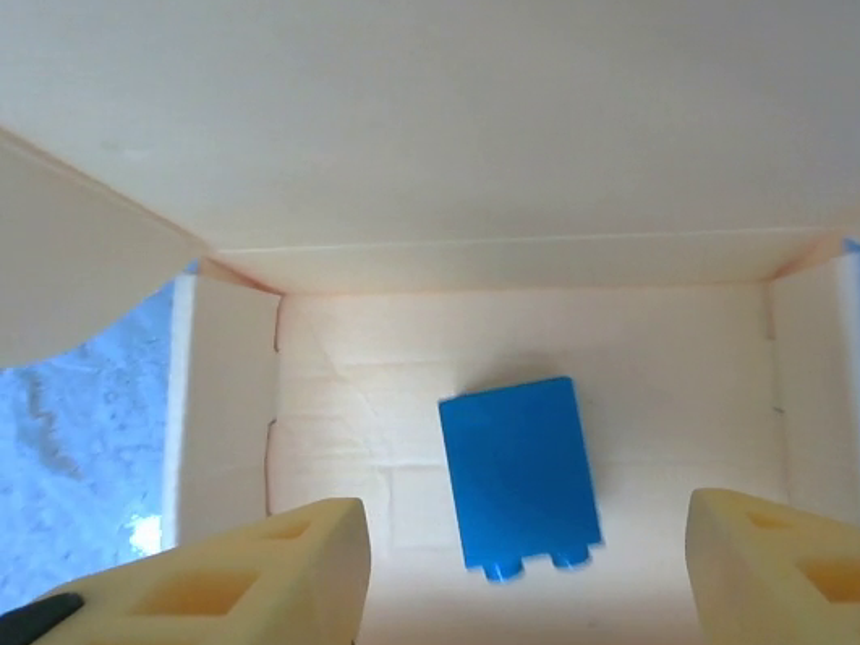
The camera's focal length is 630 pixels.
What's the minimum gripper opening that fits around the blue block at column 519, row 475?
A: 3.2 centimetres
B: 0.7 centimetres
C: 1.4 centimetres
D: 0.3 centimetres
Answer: A
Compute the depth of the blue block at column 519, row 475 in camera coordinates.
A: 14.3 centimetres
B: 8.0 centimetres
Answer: A
